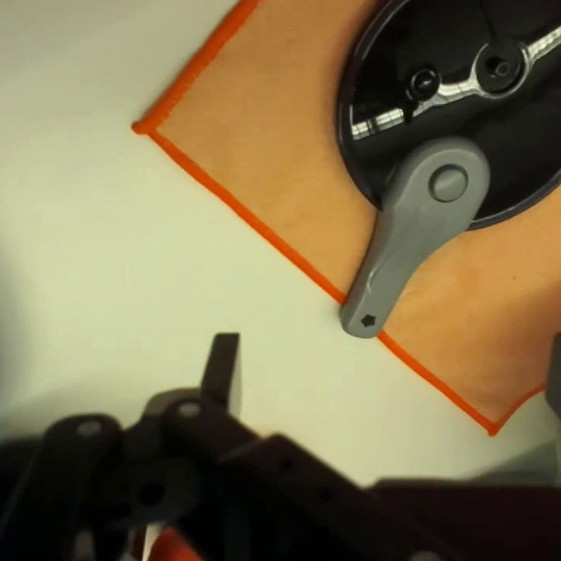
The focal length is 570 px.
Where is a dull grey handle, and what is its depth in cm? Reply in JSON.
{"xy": [436, 189], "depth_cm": 25.4}
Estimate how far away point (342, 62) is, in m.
0.244
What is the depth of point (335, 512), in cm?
8.1
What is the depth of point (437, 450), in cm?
37.7
